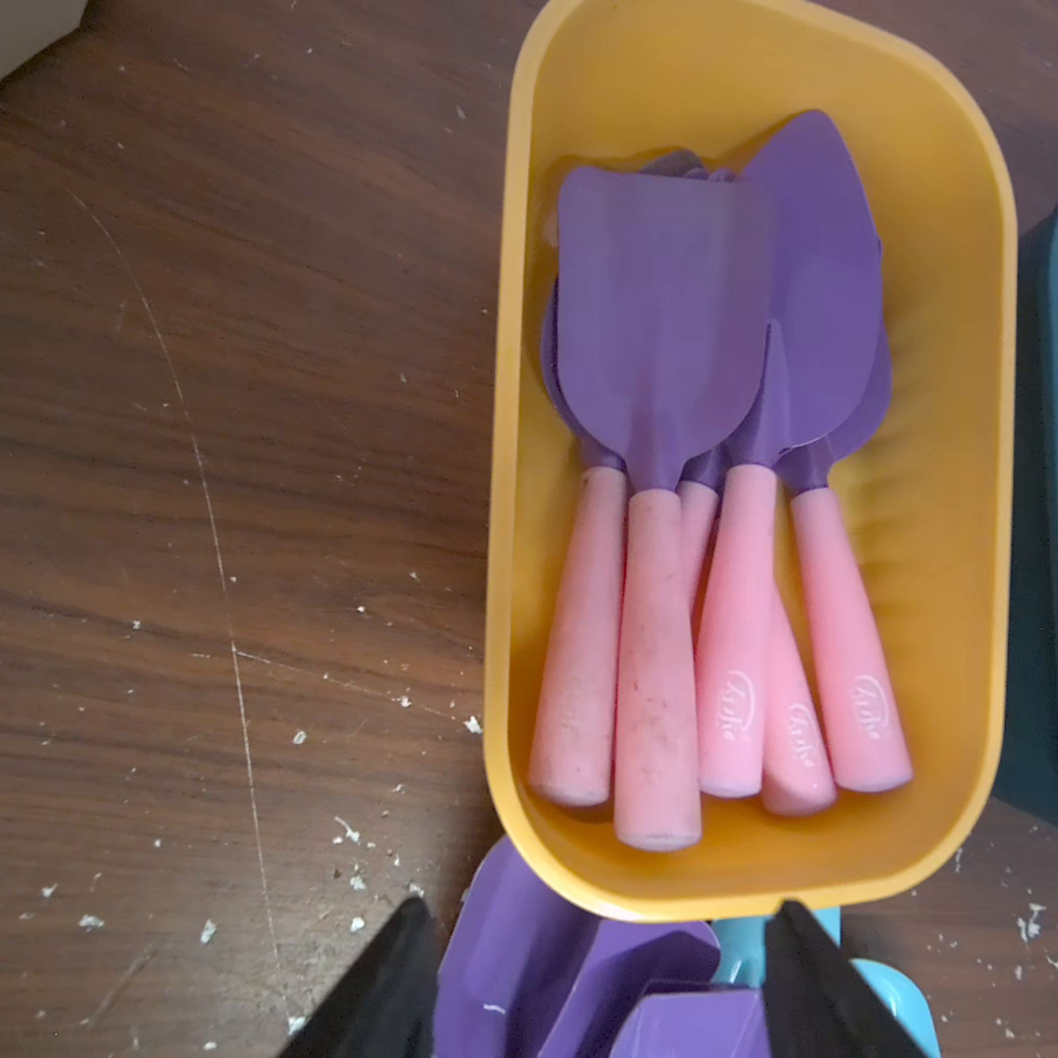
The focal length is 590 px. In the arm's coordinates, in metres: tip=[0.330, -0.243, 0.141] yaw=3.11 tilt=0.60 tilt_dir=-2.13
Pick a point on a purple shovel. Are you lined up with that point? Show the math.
Purple shovel: at (667, 248)
Where the gripper would land, going straight down: (519, 777)
Gap right in the picture ≈ 0.056 m
Gap up in the picture ≈ 0.152 m
Picture right, in the arm's axes = (cos(yaw), sin(yaw)) = (cos(3.11), sin(3.11)) = (-1.000, 0.032)
Picture up, in the arm's axes = (-sin(yaw), cos(yaw)) = (-0.032, -1.000)
Move = gap right · picture right + gap up · picture up = 0.056 · (-1.000, 0.032) + 0.152 · (-0.032, -1.000) = (-0.061, -0.150) m
Goal = tip + move = (0.330, -0.243) + (-0.061, -0.150) = (0.269, -0.393) m
Distance to move = √((-0.061)² + (-0.150)²) = 0.162 m
Lined up (within 0.02 m)? 0.162 ≥ 0.02, so no
